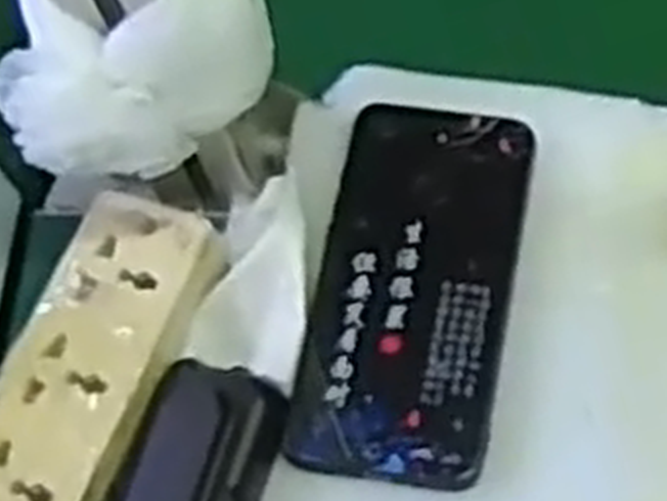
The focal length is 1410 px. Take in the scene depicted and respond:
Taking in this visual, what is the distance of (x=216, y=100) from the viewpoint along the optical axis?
50.4 centimetres

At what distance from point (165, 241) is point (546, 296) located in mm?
152

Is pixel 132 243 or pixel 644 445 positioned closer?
pixel 644 445

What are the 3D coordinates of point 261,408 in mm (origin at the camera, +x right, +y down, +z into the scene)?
(-27, 59, 534)

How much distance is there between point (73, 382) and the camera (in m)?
0.543

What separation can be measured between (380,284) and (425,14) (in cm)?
30.8

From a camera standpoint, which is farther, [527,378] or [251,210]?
[251,210]

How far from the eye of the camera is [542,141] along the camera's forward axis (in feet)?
1.869

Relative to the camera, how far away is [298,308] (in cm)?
55.7

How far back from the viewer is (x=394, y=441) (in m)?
0.521

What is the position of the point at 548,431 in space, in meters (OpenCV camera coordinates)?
(0.080, 0.068, 0.520)

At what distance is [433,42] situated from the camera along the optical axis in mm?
816

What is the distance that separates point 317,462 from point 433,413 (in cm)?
4.7

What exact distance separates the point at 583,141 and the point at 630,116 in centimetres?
2.5

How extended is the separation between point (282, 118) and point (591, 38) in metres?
0.291

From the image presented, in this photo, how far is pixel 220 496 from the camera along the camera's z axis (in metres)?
0.517

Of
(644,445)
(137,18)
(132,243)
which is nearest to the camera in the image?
(137,18)

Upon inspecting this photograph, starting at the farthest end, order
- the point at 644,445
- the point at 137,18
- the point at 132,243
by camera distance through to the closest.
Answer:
1. the point at 132,243
2. the point at 644,445
3. the point at 137,18

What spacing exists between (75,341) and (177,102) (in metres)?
0.115

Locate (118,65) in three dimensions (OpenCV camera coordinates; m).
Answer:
(-0.070, -0.061, 0.478)

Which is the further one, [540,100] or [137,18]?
[540,100]

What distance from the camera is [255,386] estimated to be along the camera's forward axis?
21.06 inches

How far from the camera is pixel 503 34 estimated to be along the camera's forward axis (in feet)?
2.679
